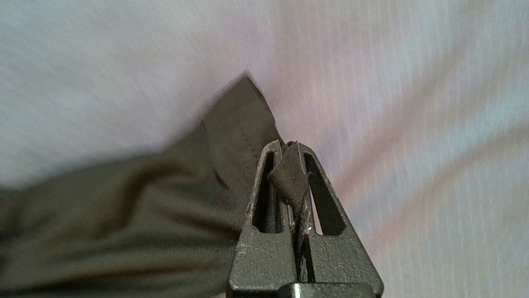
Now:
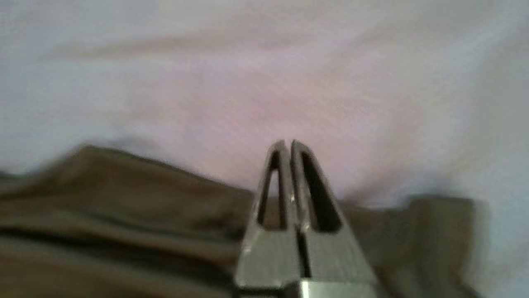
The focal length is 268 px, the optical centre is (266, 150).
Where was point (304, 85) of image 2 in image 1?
[71, 29]
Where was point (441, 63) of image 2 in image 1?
out of view
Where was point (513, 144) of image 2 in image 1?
[322, 61]
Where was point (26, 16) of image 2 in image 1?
out of view
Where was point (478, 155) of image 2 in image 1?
[290, 80]
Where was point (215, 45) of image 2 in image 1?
out of view
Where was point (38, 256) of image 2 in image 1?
out of view
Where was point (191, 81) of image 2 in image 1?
out of view
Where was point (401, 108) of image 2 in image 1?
[197, 40]
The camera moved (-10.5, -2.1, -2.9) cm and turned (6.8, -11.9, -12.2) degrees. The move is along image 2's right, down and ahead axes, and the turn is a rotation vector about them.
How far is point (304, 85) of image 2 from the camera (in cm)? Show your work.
In image 1: (71, 29)
Lens distortion: small
Corrected for the turn = (71, 29) rotated by (-6.8, 11.9, 12.2) degrees = (174, 49)
Disparity in x = 174 − 304 = -130 px
Pixels from centre = 174 − 266 = -92 px
Depth = (focal length × move right − pixels from centre × move ahead) / disparity = (268 × (-10.5) − (-92) × (-2.9)) / (-130) = (-2814 − 266.8) / (-130) = -3080.8 / (-130) = 23.7 cm
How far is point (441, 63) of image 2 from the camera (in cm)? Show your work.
In image 1: out of view, so can't triangulate
Estimated depth ≈ 21.6 cm
